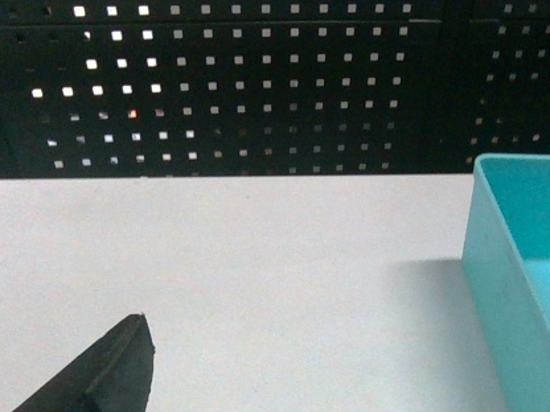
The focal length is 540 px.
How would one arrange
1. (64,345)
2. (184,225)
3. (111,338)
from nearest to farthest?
(111,338), (64,345), (184,225)

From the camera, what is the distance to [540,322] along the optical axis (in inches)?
10.76

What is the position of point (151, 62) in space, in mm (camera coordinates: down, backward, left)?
(-188, -727, 161)

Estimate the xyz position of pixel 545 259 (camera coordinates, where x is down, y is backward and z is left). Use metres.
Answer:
(0.046, -0.441, -0.232)

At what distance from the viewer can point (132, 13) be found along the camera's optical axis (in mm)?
688

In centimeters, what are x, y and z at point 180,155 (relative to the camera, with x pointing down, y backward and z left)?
(-7.4, -81.2, 13.8)

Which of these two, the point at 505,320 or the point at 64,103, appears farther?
the point at 64,103

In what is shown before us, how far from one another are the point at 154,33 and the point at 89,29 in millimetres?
77

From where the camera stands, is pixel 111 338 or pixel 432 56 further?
pixel 432 56

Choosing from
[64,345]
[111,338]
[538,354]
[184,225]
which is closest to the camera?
[111,338]

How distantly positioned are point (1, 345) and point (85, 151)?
0.442m

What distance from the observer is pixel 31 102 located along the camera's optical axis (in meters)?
0.744

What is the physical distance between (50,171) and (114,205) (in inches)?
13.16

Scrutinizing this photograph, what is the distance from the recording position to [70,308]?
42.0cm

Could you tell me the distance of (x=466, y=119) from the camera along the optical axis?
0.823 m

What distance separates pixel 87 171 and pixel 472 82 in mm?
582

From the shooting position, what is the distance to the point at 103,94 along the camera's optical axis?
0.747 m

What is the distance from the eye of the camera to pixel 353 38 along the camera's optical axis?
73.0 cm

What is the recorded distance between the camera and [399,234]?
0.477 meters

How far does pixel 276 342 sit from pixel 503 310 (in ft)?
0.520

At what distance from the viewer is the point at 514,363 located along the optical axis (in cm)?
31.9

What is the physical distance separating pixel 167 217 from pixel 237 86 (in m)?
0.312

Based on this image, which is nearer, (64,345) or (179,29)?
(64,345)
